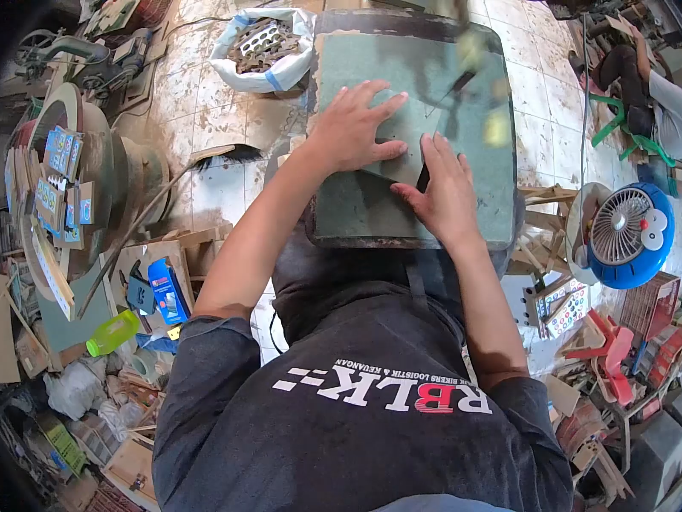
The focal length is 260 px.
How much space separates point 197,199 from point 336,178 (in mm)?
985

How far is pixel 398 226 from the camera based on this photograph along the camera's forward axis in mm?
403

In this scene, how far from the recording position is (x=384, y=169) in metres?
0.364

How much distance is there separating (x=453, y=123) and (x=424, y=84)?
0.273 feet

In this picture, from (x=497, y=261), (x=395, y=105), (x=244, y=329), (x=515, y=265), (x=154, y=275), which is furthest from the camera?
(x=515, y=265)

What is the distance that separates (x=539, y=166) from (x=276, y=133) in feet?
4.127

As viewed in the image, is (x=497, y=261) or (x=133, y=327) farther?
(x=133, y=327)

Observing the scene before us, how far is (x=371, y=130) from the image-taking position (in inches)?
12.67

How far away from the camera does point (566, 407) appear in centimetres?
99.4

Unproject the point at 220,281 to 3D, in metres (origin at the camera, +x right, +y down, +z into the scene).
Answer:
(-0.148, 0.031, 0.298)

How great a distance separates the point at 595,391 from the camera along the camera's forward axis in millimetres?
934

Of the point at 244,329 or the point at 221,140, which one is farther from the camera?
the point at 221,140

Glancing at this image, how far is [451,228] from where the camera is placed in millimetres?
325

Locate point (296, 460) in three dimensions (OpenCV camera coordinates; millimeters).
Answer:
(-39, 158, 156)

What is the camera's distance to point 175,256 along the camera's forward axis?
2.091ft

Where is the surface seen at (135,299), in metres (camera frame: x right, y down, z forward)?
(-0.664, 0.132, 0.644)

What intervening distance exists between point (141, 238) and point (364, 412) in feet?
4.846

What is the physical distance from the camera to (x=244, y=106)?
98.6 centimetres

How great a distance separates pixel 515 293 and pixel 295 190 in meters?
1.034

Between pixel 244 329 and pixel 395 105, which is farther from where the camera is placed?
pixel 395 105

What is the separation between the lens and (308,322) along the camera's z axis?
1.511 ft

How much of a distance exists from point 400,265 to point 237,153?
3.063 ft

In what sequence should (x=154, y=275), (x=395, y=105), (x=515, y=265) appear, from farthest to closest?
(x=515, y=265)
(x=154, y=275)
(x=395, y=105)
